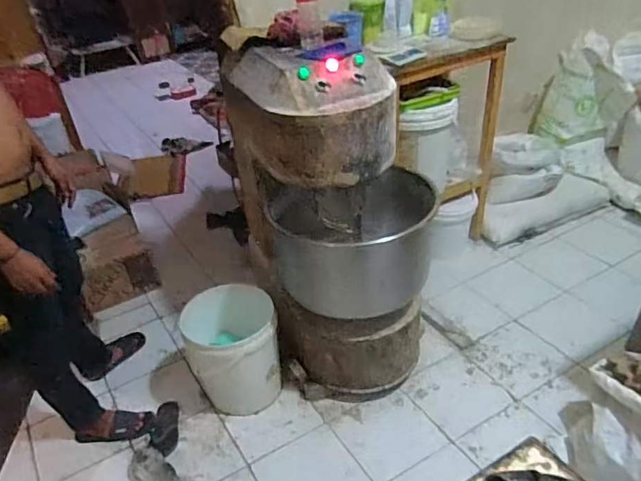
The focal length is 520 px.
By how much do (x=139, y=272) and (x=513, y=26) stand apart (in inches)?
78.95

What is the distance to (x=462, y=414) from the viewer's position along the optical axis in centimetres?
167.4

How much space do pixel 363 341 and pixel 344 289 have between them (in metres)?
0.176

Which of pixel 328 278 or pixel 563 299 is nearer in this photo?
pixel 328 278

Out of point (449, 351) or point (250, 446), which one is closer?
point (250, 446)

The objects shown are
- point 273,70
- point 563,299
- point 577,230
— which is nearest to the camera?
point 273,70

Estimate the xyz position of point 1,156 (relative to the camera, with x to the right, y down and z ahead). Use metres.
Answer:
(-0.769, -0.191, 1.293)

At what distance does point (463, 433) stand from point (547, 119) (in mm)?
1601

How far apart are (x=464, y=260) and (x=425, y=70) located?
815mm

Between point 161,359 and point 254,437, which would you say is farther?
point 161,359

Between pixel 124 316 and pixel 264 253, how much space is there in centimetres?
70.5

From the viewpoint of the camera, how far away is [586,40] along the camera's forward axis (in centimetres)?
235.1

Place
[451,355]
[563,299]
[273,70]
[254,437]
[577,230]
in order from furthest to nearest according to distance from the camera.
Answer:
[577,230], [563,299], [451,355], [254,437], [273,70]

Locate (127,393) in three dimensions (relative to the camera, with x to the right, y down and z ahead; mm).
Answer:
(-692, 558, 1810)

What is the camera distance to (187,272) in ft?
7.713

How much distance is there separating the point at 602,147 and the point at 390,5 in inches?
51.07

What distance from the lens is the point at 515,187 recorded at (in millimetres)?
2367

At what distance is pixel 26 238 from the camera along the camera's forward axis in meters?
1.379

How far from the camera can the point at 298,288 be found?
5.452ft

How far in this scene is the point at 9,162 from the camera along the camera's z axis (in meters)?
1.313

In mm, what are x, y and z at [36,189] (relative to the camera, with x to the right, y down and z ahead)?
(-752, -122, 1408)

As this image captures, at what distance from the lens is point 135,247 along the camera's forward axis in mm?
2344

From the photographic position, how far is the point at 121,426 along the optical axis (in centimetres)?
169.4
